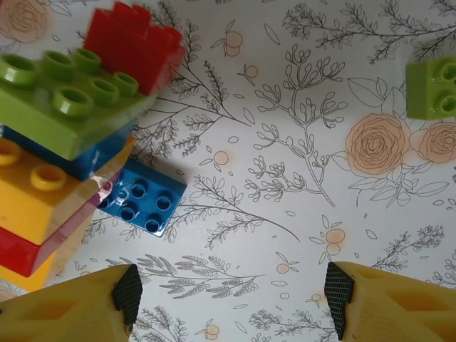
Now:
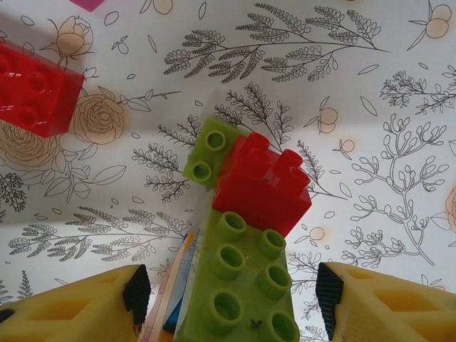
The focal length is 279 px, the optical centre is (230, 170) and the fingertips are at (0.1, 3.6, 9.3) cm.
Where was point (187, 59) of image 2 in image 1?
out of view
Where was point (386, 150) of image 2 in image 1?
[288, 80]
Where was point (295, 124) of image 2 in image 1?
[202, 44]
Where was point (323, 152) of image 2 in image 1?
[227, 74]
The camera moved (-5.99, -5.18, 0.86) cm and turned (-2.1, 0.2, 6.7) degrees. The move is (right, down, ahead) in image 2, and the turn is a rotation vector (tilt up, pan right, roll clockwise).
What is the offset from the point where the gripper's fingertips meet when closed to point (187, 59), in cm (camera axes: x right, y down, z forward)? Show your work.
Same point in image 1: out of view, so can't triangulate
Depth by eye ≈ 13.8 cm
Right of the camera = (x - centre x) * depth / focal length = (187 - 230) * 13.8 / 279 = -2.1 cm
Down from the camera = (y - centre y) * depth / focal length = (59 - 170) * 13.8 / 279 = -5.5 cm
Offset = (right, down, depth) - fingertips = (-2.1, -5.5, 13.8) - (0.1, 3.6, 9.3) = (-2.2, -9.1, 4.5) cm
Between the fingers? no
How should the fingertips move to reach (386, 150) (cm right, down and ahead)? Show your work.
Same point in image 1: (288, 80)
Lens distortion: small
Without the rotation = (288, 80) rotated by (2.1, -0.2, -6.7) degrees = (276, 62)
Shift in x = 276 - 386 = -110 px
Pixels from centre = 276 - 230 = 46 px
Depth = (focal length * move right - pixels from centre * move ahead) / shift = (279 * (-5.99) - 46 * 0.86) / (-110) = (-1671.21 - 39.56) / (-110) = -1710.77 / (-110) = 15.6 cm
Right of the camera = (x - centre x) * depth / focal length = (386 - 230) * 15.6 / 279 = 8.7 cm
Down from the camera = (y - centre y) * depth / focal length = (150 - 170) * 15.6 / 279 = -1.1 cm
Offset = (right, down, depth) - fingertips = (8.7, -1.1, 15.6) - (0.1, 3.6, 9.3) = (8.6, -4.7, 6.3) cm
Between the fingers? no
